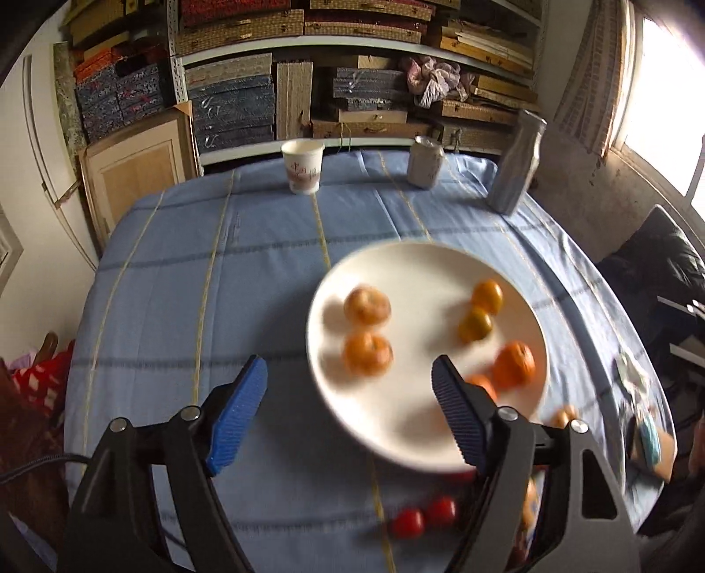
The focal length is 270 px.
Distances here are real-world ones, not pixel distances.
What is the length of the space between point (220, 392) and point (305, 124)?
1328mm

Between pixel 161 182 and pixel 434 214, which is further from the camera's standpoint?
pixel 161 182

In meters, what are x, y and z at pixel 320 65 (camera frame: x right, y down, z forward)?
(-0.135, -1.083, 0.967)

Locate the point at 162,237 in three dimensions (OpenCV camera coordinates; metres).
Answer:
(-0.304, -0.087, 0.362)

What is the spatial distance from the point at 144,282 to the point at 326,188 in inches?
13.36

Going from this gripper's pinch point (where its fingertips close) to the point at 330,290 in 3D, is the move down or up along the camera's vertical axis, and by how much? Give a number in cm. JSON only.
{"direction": "up", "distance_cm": 3.5}

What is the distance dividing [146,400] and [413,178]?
0.54 m

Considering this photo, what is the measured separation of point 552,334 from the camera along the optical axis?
28.5cm

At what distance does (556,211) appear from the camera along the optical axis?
4.141 feet

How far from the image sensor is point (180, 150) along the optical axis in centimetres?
89.1

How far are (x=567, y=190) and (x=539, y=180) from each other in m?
0.22

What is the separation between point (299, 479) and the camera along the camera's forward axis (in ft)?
0.61

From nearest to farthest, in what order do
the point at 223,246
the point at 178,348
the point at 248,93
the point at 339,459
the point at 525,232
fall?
the point at 339,459
the point at 178,348
the point at 223,246
the point at 525,232
the point at 248,93

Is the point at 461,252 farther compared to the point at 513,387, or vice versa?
the point at 461,252

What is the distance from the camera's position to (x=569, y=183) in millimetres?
1100

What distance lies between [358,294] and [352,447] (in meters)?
0.14

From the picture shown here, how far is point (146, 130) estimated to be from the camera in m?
0.77

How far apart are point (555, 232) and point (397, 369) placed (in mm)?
452

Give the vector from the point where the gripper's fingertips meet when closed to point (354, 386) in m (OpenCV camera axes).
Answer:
(0.005, 0.049, 0.097)

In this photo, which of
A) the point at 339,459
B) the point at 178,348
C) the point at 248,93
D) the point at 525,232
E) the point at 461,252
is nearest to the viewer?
the point at 339,459

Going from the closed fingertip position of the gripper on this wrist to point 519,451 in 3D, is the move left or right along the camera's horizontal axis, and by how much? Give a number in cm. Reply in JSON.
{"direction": "right", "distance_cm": 4.6}

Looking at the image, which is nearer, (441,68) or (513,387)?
(513,387)

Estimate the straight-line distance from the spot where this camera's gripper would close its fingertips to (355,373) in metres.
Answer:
0.09

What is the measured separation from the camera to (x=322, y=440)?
0.685 ft

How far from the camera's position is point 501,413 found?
69 millimetres

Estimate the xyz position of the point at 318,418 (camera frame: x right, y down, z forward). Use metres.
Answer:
(-0.027, 0.114, 0.221)

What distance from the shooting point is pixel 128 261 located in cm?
32.0
